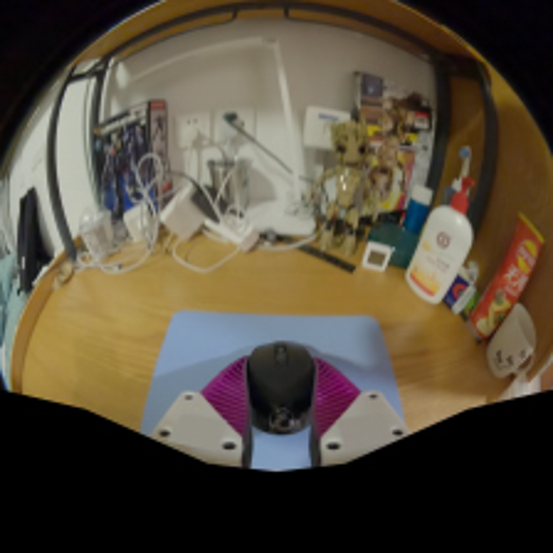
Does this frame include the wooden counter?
Yes
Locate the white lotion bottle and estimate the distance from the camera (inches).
x=443, y=248, 9 inches
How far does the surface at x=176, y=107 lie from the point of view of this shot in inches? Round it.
13 inches
